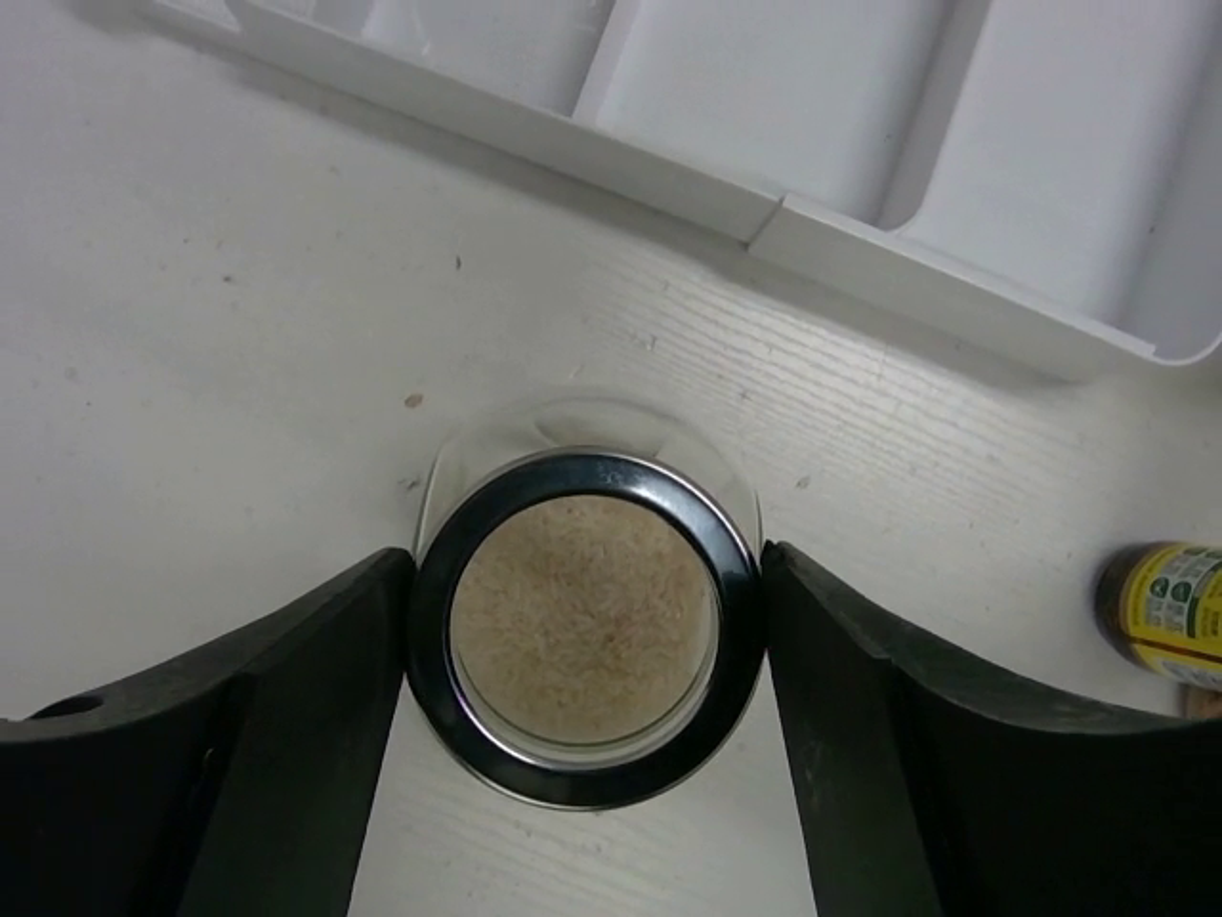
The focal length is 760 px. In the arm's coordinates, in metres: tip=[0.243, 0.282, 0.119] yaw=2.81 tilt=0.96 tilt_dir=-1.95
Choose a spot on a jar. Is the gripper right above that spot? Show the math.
Jar: at (585, 640)
Going straight down, the gripper lands at: (588, 561)
Gap right in the picture ≈ -0.001 m
Gap up in the picture ≈ -0.014 m
Picture right, in the arm's axes = (cos(yaw), sin(yaw)) = (cos(2.81), sin(2.81)) = (-0.946, 0.326)
Picture up, in the arm's axes = (-sin(yaw), cos(yaw)) = (-0.326, -0.946)
Move = gap right × picture right + gap up × picture up = -0.001 × (-0.946, 0.326) + (-0.014) × (-0.326, -0.946) = (0.006, 0.013) m
Target = tip + move = (0.243, 0.282) + (0.006, 0.013) = (0.249, 0.295) m
Length of the move = √(0.006² + 0.013²) = 0.014 m
Lined up (within 0.02 m)? 0.014 < 0.02, so yes
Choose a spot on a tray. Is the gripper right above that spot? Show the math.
Tray: at (764, 77)
Going straight down, the gripper lands at: (588, 561)
Gap right in the picture ≈ 0.062 m
Gap up in the picture ≈ 0.155 m
Picture right, in the arm's axes = (cos(yaw), sin(yaw)) = (cos(2.81), sin(2.81)) = (-0.946, 0.326)
Picture up, in the arm's axes = (-sin(yaw), cos(yaw)) = (-0.326, -0.946)
Move = gap right × picture right + gap up × picture up = 0.062 × (-0.946, 0.326) + 0.155 × (-0.326, -0.946) = (-0.109, -0.126) m
Target = tip + move = (0.243, 0.282) + (-0.109, -0.126) = (0.134, 0.156) m
Length of the move = √((-0.109)² + (-0.126)²) = 0.167 m
Lined up (within 0.02 m)? 0.167 ≥ 0.02, so no
